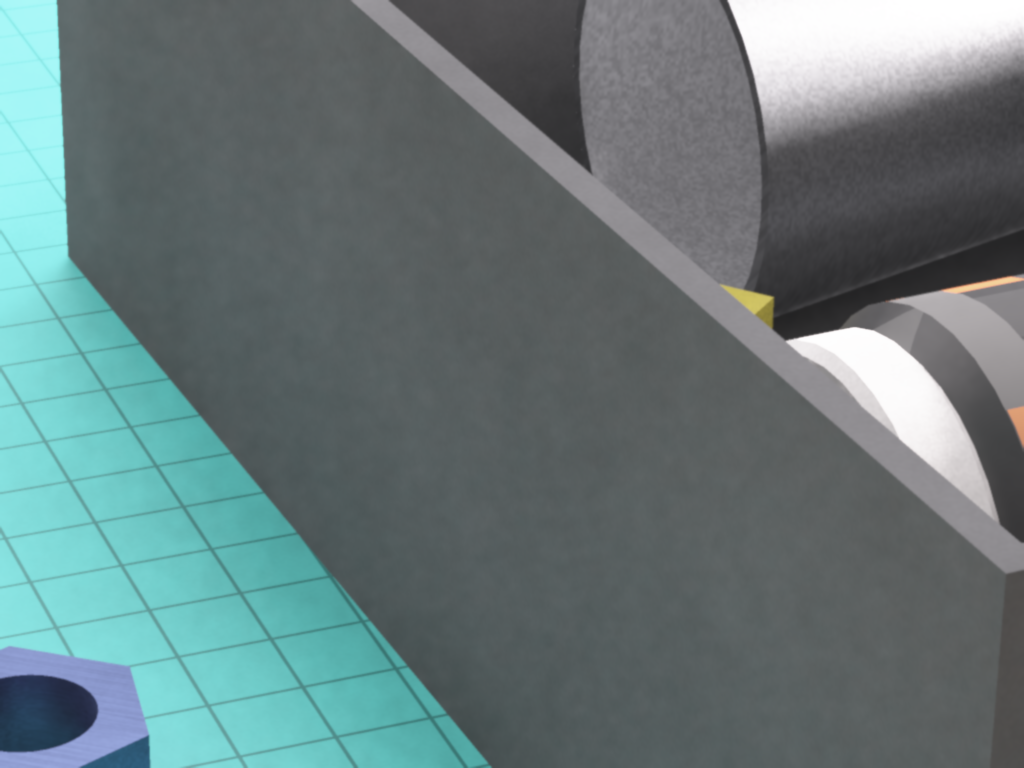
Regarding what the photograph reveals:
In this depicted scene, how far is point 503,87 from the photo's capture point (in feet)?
2.819

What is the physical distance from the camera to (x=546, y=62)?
86.1 centimetres

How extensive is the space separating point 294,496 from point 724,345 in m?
0.201

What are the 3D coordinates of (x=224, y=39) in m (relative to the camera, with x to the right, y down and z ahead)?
(-0.054, -0.065, 0.713)

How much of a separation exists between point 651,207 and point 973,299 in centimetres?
20.0

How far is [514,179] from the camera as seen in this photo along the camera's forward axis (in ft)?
1.960

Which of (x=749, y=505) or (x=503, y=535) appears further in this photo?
(x=503, y=535)

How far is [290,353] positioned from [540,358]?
0.392 feet

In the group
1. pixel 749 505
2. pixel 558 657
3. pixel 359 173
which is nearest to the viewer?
pixel 749 505

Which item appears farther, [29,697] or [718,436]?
[29,697]

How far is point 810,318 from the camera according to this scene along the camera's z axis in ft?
2.646

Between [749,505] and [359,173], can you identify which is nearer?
[749,505]

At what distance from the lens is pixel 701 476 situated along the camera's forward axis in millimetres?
554

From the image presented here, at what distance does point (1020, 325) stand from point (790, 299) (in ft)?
0.511

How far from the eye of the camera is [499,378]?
0.618 meters

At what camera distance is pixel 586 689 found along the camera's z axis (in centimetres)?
60.9

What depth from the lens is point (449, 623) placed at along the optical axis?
2.166 ft

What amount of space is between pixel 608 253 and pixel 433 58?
0.235 ft

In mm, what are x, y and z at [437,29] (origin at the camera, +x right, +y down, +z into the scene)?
(-17, -79, 845)

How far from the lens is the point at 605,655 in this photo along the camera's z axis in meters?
0.599

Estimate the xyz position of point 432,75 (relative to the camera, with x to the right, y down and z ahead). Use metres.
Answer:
(-0.013, -0.051, 0.621)

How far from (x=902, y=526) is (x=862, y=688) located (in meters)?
0.030

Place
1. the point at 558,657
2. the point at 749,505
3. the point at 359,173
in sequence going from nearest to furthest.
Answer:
1. the point at 749,505
2. the point at 558,657
3. the point at 359,173
